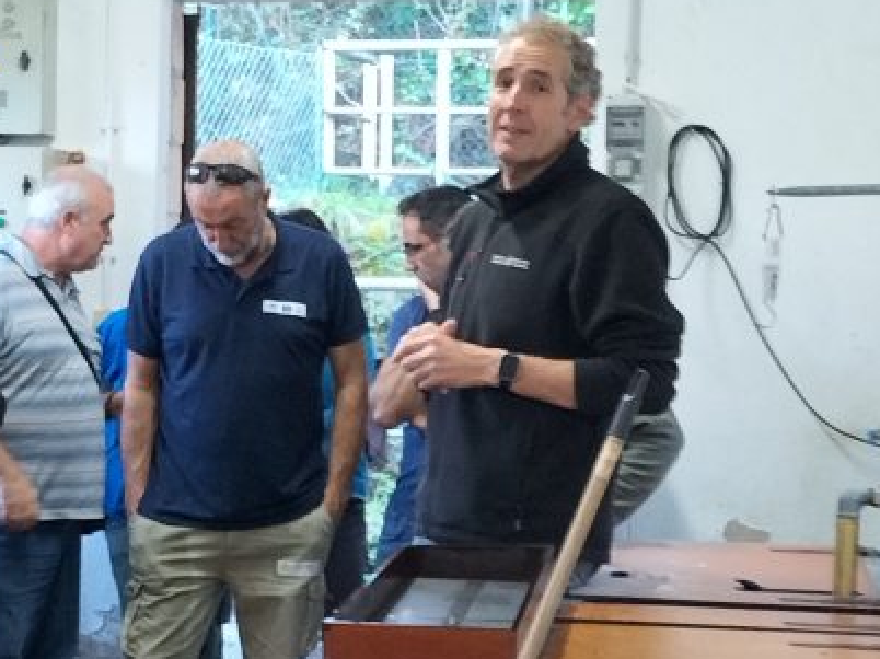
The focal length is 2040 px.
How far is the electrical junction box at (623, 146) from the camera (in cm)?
582.4
